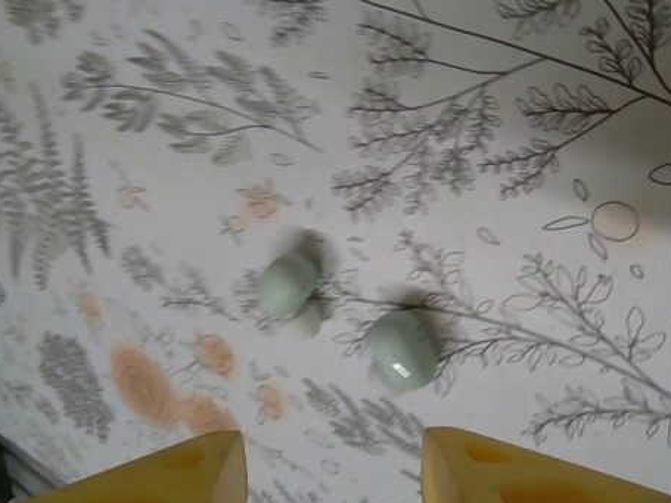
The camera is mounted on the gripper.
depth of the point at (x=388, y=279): 0.16 metres
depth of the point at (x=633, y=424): 0.13 metres
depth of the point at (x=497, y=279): 0.14 metres
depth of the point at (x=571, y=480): 0.07 metres
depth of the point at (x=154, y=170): 0.19 metres
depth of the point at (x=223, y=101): 0.17 metres
